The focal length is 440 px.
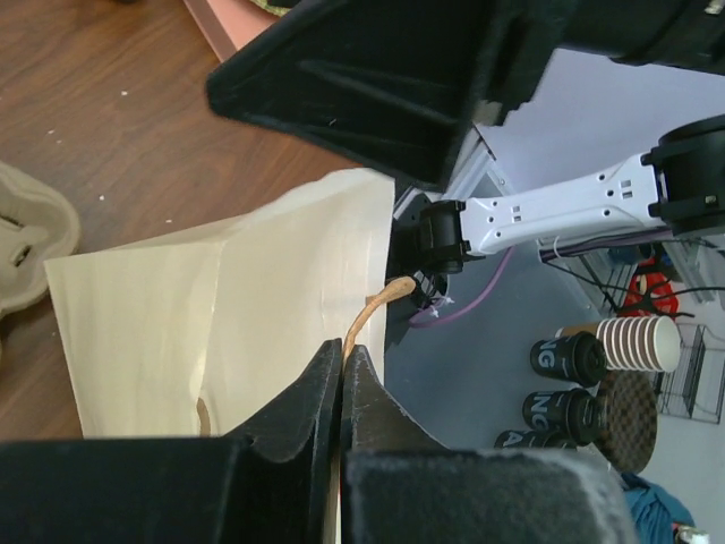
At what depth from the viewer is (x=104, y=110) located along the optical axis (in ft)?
1.476

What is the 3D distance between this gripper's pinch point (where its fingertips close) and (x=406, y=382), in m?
0.501

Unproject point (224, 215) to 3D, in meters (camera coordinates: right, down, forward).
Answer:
(-0.168, -0.069, 0.511)

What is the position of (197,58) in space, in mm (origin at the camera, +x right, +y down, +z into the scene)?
(-202, -255, 514)

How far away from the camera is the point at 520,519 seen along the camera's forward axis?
0.101 feet

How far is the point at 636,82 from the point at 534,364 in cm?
46.9

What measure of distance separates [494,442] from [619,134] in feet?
1.700

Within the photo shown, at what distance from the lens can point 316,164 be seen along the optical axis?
1.950 ft

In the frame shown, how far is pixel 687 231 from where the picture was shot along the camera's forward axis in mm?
375

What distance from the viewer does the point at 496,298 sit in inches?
30.35

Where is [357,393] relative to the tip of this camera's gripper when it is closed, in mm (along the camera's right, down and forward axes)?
(5, 1, -53)

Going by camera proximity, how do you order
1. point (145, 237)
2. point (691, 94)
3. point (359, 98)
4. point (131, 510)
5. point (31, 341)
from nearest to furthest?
point (131, 510), point (359, 98), point (31, 341), point (145, 237), point (691, 94)

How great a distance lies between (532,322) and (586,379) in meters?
0.144

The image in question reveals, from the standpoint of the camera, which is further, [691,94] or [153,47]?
[691,94]

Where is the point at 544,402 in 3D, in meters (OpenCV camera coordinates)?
(0.290, 0.212, 0.732)

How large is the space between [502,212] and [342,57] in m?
0.393

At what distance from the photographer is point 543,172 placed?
2.540 feet

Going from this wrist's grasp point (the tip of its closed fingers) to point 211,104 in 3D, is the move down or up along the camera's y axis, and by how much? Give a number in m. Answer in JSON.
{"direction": "up", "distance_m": 0.078}

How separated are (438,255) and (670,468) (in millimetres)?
1681

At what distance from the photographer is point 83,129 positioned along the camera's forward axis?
0.436 metres

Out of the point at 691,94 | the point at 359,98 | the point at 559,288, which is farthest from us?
the point at 559,288

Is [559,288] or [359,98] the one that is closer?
[359,98]

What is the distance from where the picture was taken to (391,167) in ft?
0.446

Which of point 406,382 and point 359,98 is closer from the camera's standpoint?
point 359,98

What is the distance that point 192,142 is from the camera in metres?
0.498

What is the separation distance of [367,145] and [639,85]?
628 millimetres

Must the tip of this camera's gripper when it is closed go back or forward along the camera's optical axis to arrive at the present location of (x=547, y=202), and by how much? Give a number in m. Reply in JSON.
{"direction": "forward", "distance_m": 0.304}
